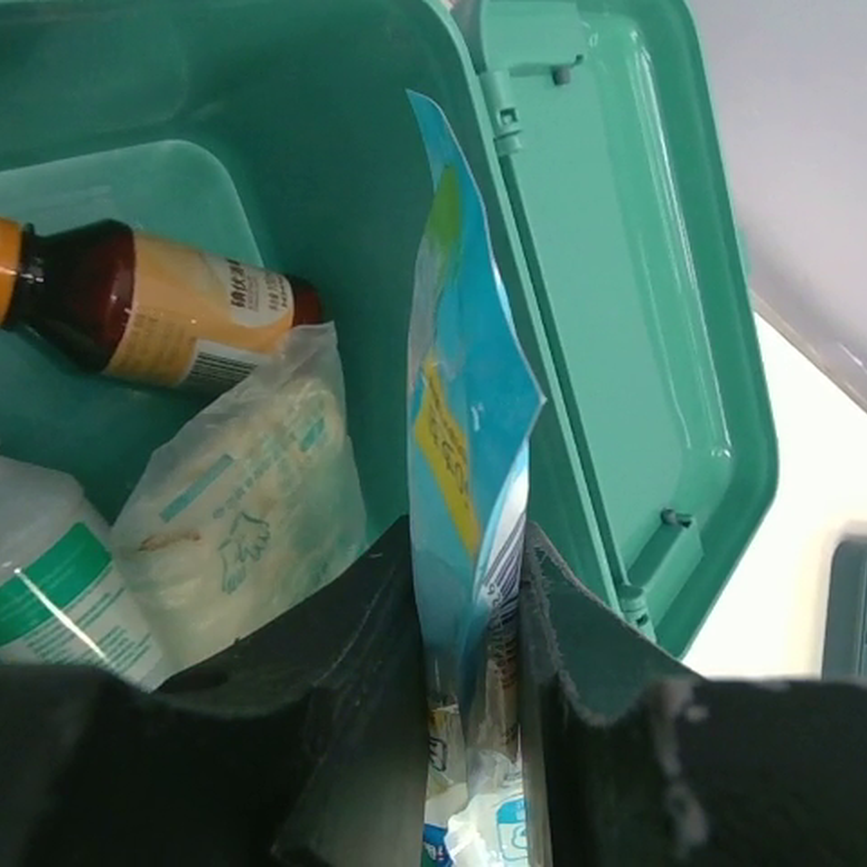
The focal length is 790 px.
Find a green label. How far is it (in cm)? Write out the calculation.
Pixel: (33, 596)
Endpoints: (20, 569), (53, 617)
Size in the image = √((53 - 20)² + (617 - 569)²) = 58 px
Real size ≈ 1.5 cm
Depth = focal length × real size / size in the image = 790 × 1.5 / 58 = 20.4 cm
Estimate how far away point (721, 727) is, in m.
0.03
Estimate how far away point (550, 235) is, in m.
0.26
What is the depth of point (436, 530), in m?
0.11
